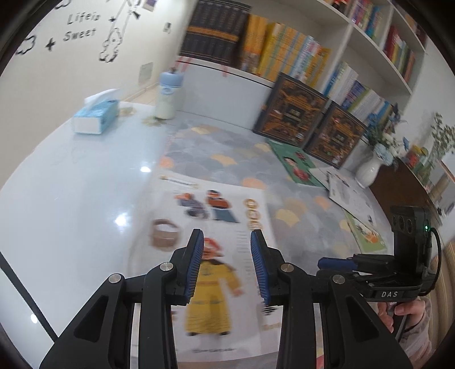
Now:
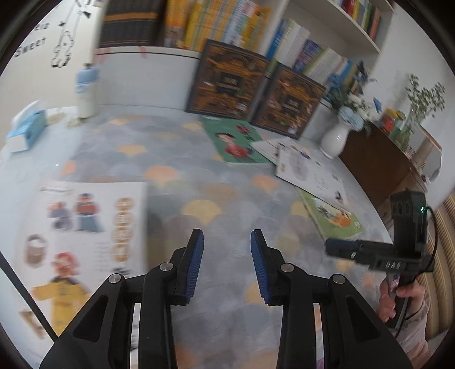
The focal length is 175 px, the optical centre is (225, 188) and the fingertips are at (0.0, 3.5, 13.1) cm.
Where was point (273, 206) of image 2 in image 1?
[329, 221]
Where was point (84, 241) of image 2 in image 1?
[223, 229]
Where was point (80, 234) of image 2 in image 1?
[217, 223]
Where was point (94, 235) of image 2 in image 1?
[232, 225]
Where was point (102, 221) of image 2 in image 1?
[235, 214]
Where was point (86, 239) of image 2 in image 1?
[225, 228]
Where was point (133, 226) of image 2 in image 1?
[261, 221]
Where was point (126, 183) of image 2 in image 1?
[247, 188]
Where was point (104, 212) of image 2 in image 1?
[235, 208]
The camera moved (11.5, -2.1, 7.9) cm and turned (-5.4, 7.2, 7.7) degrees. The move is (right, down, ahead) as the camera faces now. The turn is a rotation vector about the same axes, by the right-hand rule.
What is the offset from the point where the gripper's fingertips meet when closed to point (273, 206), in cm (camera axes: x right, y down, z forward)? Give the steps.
In image 1: (329, 221)
Lens distortion: too large to triangulate
Depth by eye: about 30.3 cm
Right of the camera = (x - centre x) * depth / focal length = (273 - 225) * 30.3 / 175 = 8.3 cm
Down from the camera = (y - centre y) * depth / focal length = (206 - 188) * 30.3 / 175 = 3.1 cm
From the fingertips = (right, down, depth) - fingertips = (8.3, 3.1, 30.3) - (0.0, 3.5, 13.1) = (8.3, -0.4, 17.2) cm
Between the fingers? no
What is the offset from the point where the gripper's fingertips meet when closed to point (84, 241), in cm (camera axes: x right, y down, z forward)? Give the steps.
In image 1: (223, 229)
Lens distortion: too large to triangulate
Depth by eye: about 12.2 cm
Right of the camera: about -13.7 cm
Down from the camera: about 5.1 cm
From the fingertips = (right, down, depth) - fingertips = (-13.7, 5.1, 12.2) - (0.0, 3.5, 13.1) = (-13.7, 1.6, -0.9) cm
Between the fingers? no
